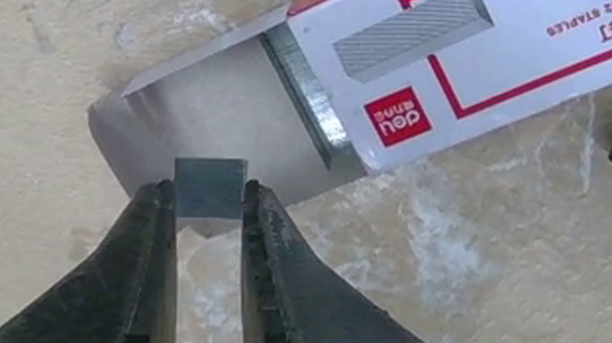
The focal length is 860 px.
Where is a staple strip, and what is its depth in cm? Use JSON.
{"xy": [210, 183], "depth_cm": 14.9}
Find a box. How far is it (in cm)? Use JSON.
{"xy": [497, 30], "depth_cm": 15.5}
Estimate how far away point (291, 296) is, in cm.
9.6
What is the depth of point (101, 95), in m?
0.194
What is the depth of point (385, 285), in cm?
19.7
